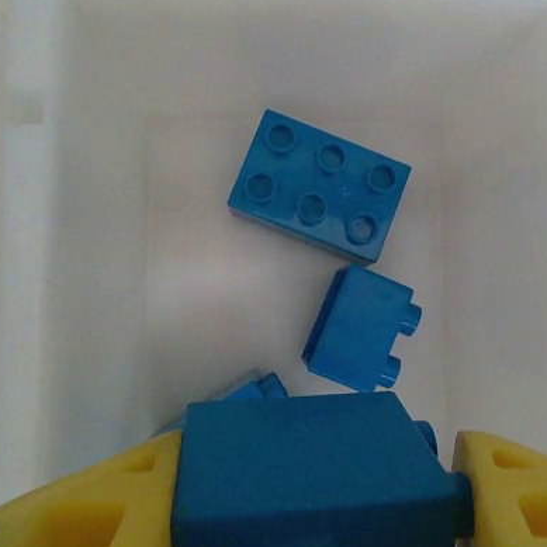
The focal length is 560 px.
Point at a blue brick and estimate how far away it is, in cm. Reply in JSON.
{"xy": [308, 184], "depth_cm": 16.2}
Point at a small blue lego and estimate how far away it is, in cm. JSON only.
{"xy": [367, 308], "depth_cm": 15.0}
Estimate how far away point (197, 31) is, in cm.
12.4
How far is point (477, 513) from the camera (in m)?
0.07
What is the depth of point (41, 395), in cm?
10.2
